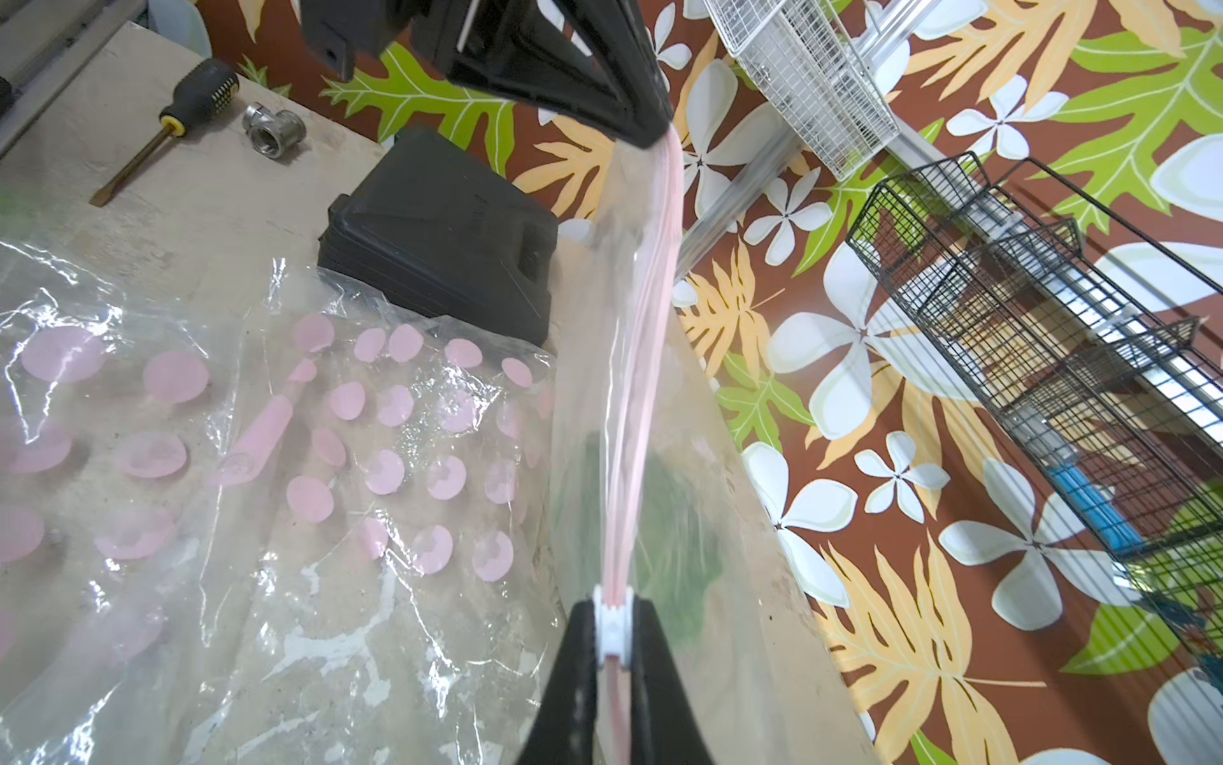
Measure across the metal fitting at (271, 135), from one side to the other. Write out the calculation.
Real span ≈ 4.0 cm
Opposite edges: (264, 154), (280, 111)
Span in pixels = √((280 - 264)² + (154 - 111)²) = 46 px
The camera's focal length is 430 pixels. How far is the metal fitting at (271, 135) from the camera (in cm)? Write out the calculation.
Distance from the camera = focal length × real span / span in pixels = 430 × 4.0 / 46 = 37.4 cm
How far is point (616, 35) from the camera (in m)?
0.132
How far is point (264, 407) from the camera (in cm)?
27.3
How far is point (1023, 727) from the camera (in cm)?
40.6
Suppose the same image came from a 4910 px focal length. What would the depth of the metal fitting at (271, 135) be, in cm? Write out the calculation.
Distance from the camera = focal length × real span / span in pixels = 4910 × 4.0 / 46 = 427.0 cm
